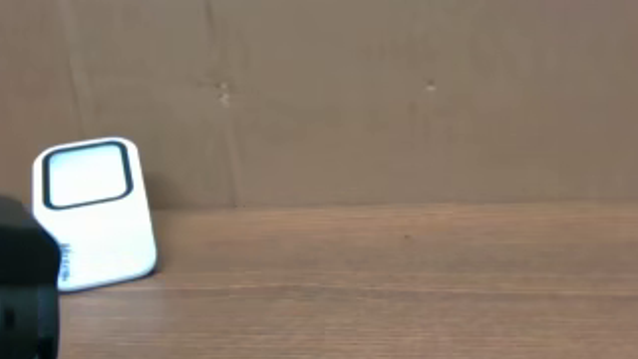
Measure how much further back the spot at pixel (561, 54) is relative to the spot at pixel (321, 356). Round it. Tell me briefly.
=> 6 inches behind.
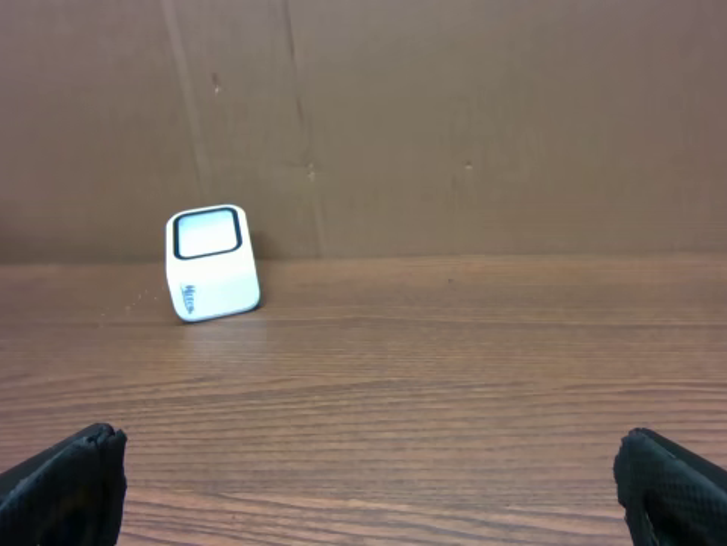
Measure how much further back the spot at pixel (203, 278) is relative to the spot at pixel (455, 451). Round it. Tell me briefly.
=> 7 inches behind.
